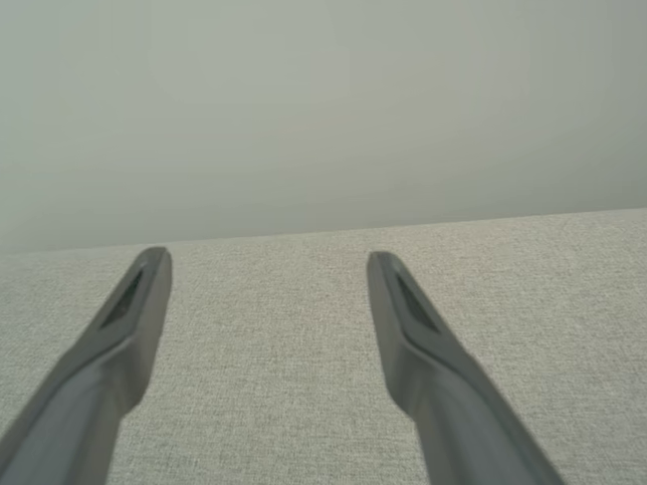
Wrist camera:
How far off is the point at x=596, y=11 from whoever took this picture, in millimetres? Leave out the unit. 522
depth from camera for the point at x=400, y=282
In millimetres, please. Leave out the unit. 99
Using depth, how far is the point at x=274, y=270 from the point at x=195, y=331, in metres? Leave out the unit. 0.09
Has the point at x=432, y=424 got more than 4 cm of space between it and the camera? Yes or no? Yes
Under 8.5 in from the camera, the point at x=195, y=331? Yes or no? No
